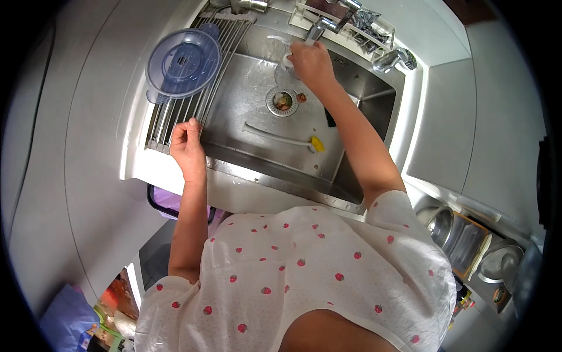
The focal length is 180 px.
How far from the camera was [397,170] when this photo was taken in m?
0.253

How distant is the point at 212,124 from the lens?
571 millimetres

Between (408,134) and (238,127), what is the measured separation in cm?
52.9

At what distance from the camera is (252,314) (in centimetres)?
14.5

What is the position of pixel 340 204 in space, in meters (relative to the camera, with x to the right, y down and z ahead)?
(0.164, 0.054, 0.447)

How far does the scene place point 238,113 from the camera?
564 mm

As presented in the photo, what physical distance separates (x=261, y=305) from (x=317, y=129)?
0.569m

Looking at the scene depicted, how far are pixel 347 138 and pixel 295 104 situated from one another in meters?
0.355

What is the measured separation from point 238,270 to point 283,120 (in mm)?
509

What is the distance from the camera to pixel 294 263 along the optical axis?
0.628ft

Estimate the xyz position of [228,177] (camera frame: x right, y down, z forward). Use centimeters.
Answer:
(-11.2, -1.3, 40.7)

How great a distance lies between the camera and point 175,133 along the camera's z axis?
27.0 cm

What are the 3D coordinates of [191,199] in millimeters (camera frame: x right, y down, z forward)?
(-151, 29, 295)

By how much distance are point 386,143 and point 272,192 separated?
1.092 ft

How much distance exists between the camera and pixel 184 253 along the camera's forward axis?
0.278 metres

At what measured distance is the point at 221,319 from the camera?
141mm

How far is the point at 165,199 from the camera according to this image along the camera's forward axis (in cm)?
55.0
